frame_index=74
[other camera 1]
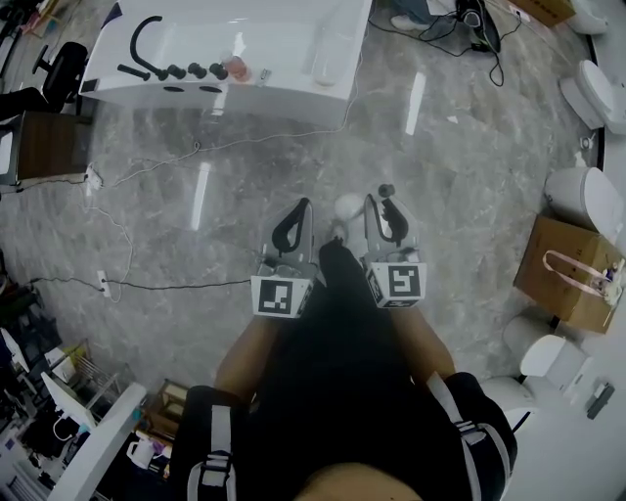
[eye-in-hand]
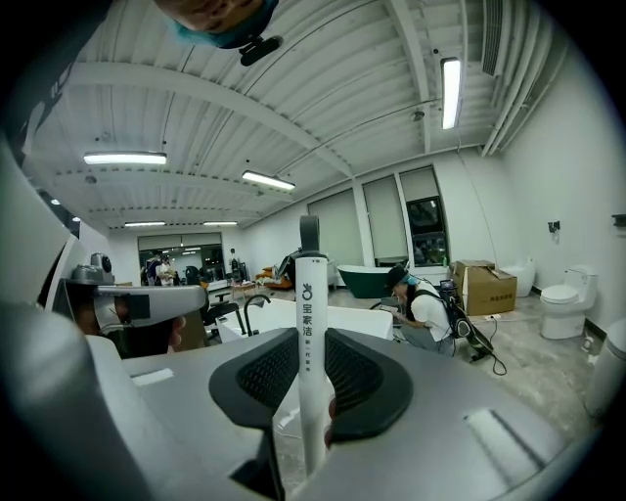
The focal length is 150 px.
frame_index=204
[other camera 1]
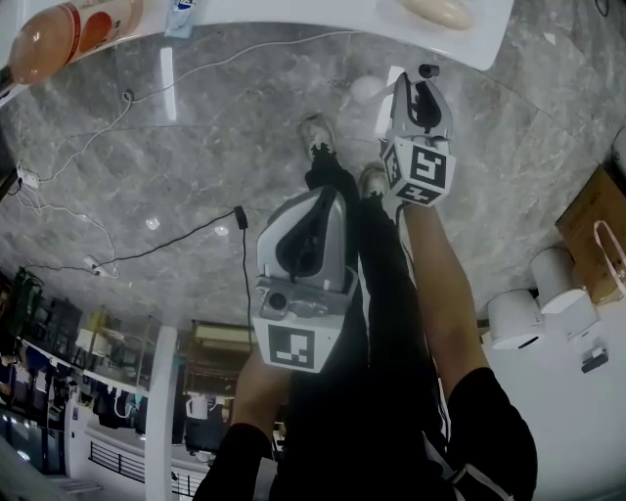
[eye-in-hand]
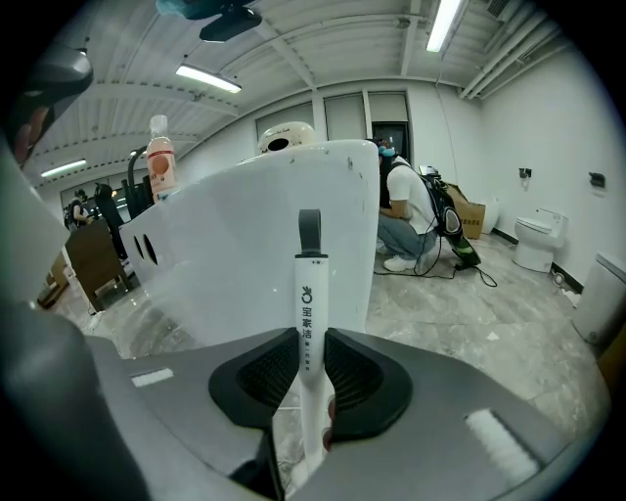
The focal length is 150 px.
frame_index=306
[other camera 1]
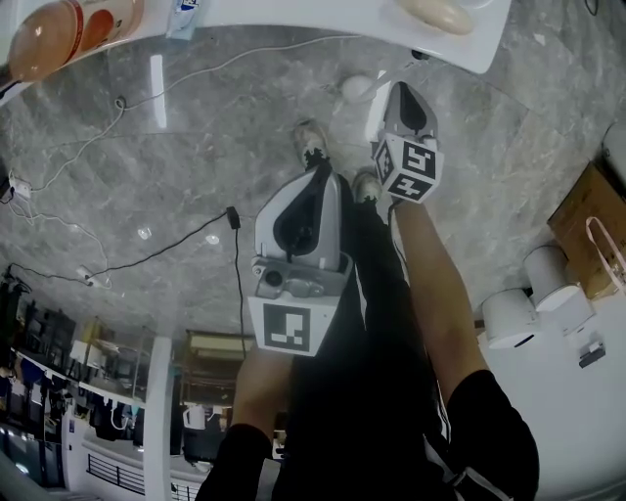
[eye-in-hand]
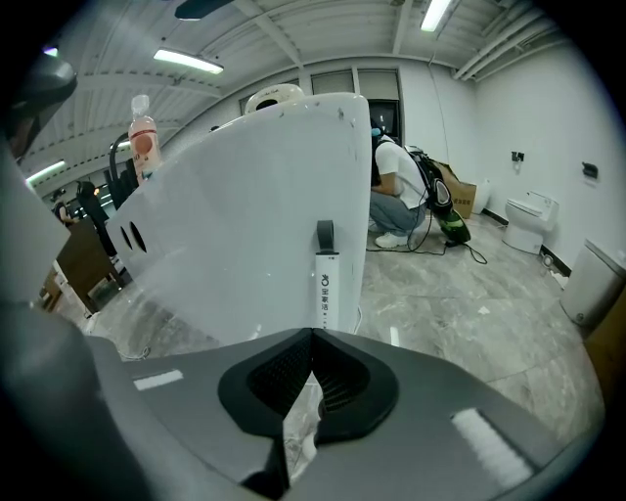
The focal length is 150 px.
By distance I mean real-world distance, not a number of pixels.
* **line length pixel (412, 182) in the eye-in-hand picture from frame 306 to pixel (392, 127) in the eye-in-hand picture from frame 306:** 2.57 m
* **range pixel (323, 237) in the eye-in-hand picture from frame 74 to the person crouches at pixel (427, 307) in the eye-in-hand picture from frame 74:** 3.32 m
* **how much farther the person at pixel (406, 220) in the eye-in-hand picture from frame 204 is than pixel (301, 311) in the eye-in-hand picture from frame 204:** 0.73 m
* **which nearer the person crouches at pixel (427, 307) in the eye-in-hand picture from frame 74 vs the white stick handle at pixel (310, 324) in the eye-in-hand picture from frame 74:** the white stick handle
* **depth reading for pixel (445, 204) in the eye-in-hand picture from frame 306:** 0.70 m
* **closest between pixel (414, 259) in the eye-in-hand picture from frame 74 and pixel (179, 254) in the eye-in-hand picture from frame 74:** pixel (414, 259) in the eye-in-hand picture from frame 74
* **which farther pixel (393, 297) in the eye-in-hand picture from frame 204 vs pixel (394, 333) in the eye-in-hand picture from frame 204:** pixel (393, 297) in the eye-in-hand picture from frame 204
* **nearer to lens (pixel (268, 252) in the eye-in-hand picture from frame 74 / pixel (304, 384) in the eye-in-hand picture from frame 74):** pixel (304, 384) in the eye-in-hand picture from frame 74
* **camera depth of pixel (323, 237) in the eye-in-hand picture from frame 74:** 4.05 m
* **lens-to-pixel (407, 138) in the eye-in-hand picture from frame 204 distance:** 2.11 m
